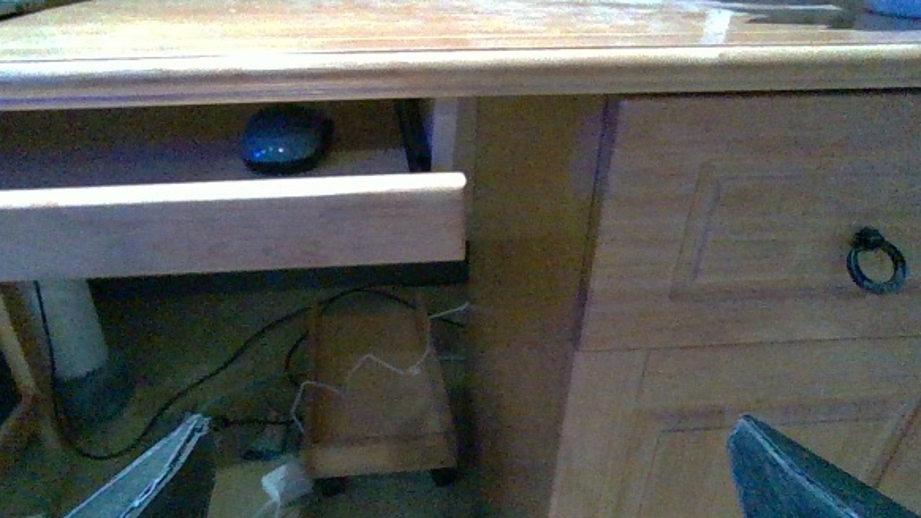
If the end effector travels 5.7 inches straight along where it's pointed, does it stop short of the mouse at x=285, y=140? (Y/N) Y.
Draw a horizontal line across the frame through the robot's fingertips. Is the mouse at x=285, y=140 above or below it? Above.
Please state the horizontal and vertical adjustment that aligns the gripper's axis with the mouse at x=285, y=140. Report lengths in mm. Left 86 millimeters / down 35 millimeters.
